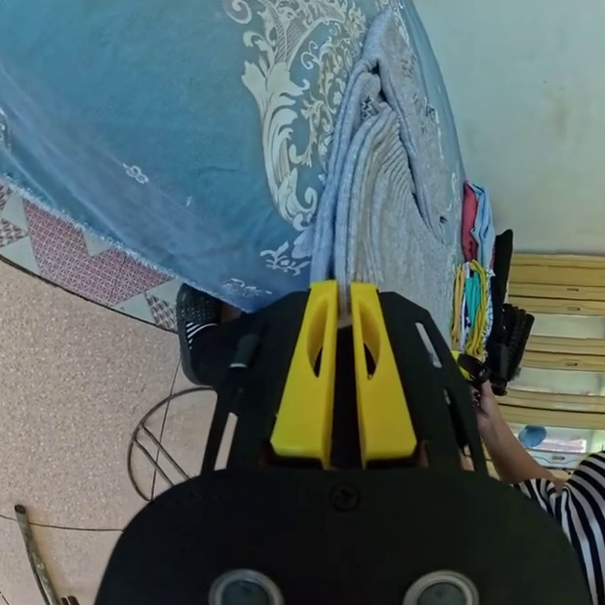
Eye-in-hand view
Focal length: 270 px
- Tell me how far into the scene the point at 547,350 sits, measured from the camera.
- 112.9 cm
- quick check: the point at 519,287 or the point at 166,94 closer to cam?
- the point at 166,94
- Roughly how far is the point at 354,89 from the point at 523,155 in the actual scene?
- 110.0 cm
- How far is the point at 168,119 away from the point at 519,287?
- 185.9 cm
- Distance between the point at 547,350 and the point at 522,281 please
- 46.6 cm
- Which of the point at 354,89 and the point at 168,119 is at the greater distance from the camera?
- the point at 354,89
- Given the point at 522,281 and the point at 523,155, return the one closer to the camera.
- the point at 523,155
